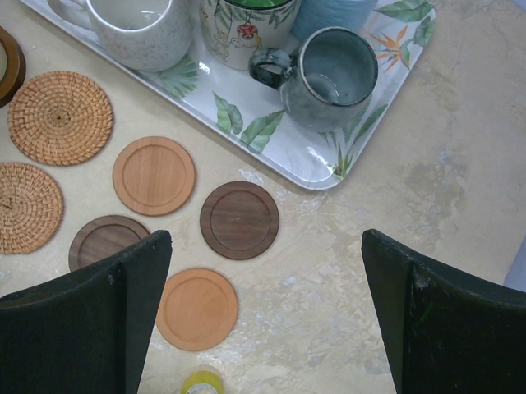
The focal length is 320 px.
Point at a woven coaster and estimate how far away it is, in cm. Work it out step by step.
Pixel: (61, 115)
Edges: (8, 118), (113, 118)
Size in pixels = 113 - 8 = 105 px
True size ≈ 10.8 cm
Distance from the camera = focal length · true size / size in pixels = 320 · 10.8 / 105 = 32.9 cm
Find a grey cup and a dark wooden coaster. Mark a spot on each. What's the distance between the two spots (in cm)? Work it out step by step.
Grey cup: at (325, 81), depth ≈ 38.7 cm
Dark wooden coaster: at (240, 213), depth ≈ 37.1 cm
Difference in the image plane ≈ 18.8 cm
Depth difference = 38.7 - 37.1 = 1.6 cm
Distance = √(difference in the image plane² + depth difference²) = √(18.8² + 1.6²) = 18.9 cm
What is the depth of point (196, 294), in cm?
35.8
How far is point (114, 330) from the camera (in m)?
0.096
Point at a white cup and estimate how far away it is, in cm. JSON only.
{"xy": [145, 33], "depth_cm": 28.7}
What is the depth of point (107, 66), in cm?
36.8
